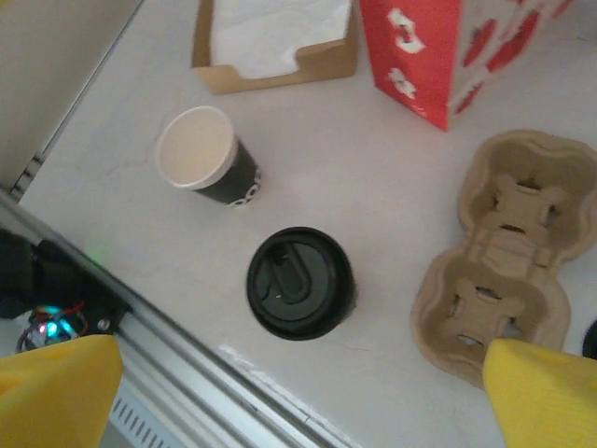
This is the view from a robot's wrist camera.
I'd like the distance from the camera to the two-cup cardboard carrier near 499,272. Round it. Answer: 29 cm
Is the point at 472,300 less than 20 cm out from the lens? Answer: nope
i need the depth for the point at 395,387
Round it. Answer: 34 cm
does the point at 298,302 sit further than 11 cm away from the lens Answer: yep
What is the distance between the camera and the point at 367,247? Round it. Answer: 39 cm
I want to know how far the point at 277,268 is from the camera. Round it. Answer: 28 cm
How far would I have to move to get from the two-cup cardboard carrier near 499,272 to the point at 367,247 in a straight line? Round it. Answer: 13 cm
